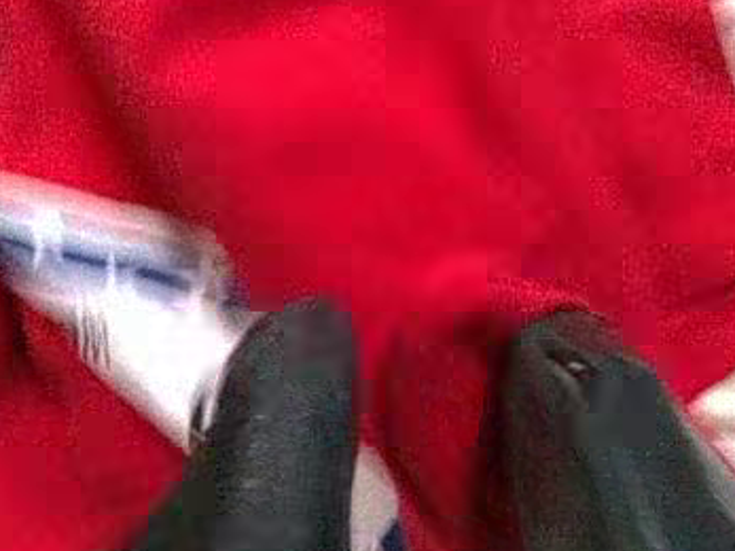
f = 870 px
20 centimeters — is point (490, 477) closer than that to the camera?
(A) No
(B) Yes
B
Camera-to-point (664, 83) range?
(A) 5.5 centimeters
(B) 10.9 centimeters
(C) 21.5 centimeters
C
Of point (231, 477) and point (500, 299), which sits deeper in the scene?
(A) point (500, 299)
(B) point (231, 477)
A
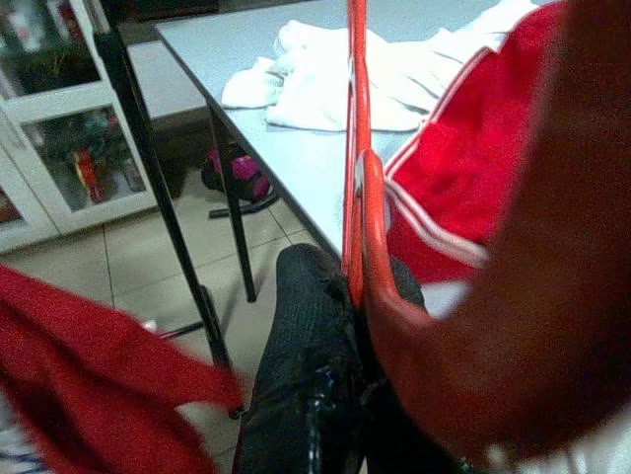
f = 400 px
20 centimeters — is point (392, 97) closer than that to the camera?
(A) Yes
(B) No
B
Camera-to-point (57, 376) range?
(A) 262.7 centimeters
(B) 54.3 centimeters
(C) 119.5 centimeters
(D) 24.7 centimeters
D
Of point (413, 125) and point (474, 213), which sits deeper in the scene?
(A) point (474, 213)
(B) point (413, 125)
B
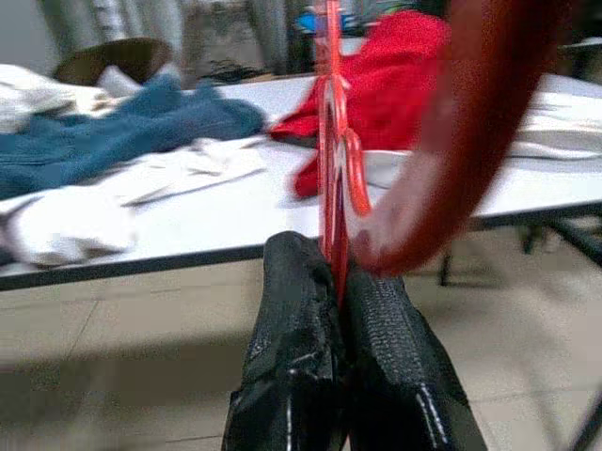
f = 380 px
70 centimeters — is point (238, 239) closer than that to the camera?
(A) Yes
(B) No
A
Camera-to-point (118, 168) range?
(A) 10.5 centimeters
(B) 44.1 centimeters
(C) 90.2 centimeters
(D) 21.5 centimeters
B
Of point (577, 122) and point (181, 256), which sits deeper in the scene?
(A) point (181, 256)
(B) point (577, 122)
B
